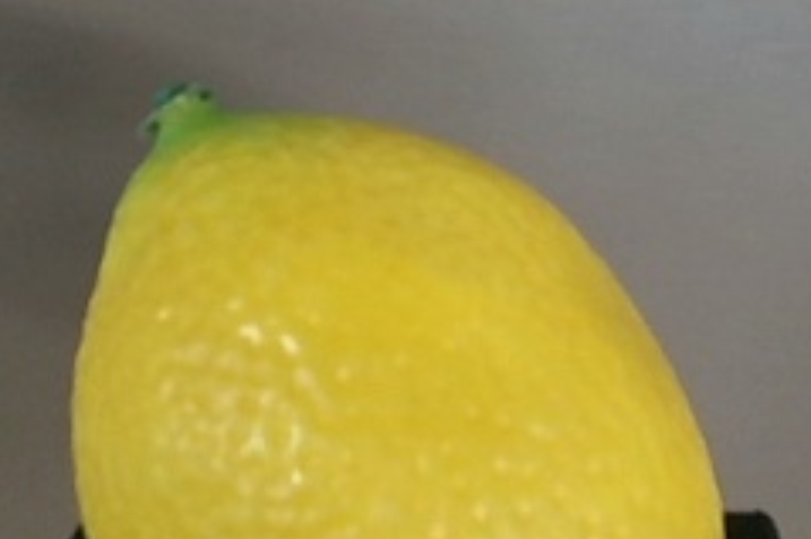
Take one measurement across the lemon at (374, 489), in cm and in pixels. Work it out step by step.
Physical size: about 6.5 cm
Edge pixels: (79, 489), (717, 489)
Size in the image = 717 - 79 = 638 px
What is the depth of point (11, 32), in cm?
35.3
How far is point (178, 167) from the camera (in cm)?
14.1
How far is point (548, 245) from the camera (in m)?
0.142
